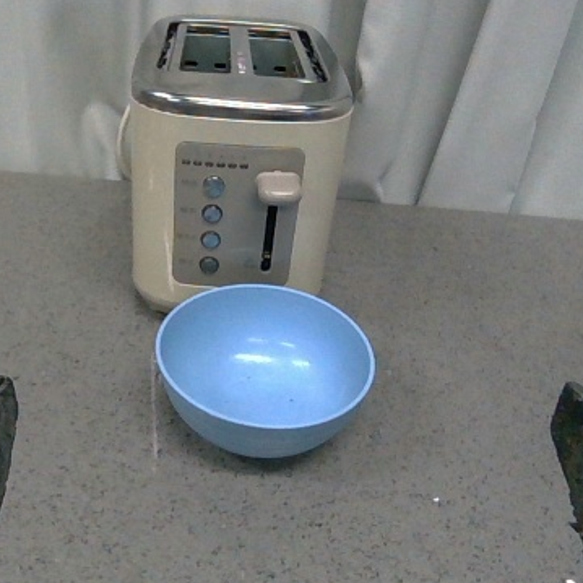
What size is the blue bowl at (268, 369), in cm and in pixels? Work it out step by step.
Physical size ≈ 13.1 cm
Edge pixels: (161, 371), (374, 371)
Apparent size = 374 - 161 = 213 px
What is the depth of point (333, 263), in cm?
60.5
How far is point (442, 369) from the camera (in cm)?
48.6
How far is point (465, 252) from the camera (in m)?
0.642
